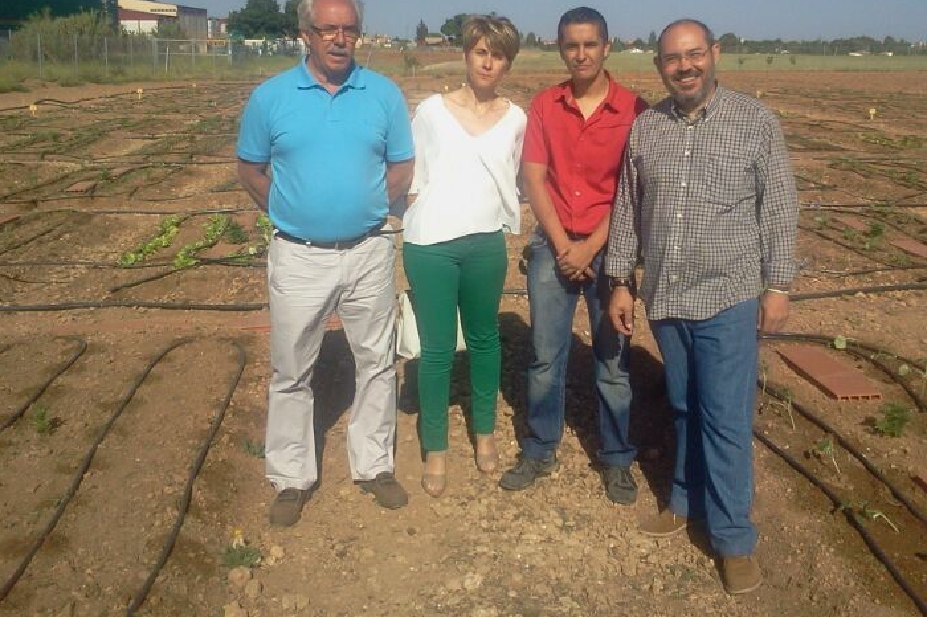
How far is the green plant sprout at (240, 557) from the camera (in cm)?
282.6
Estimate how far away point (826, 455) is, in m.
3.533
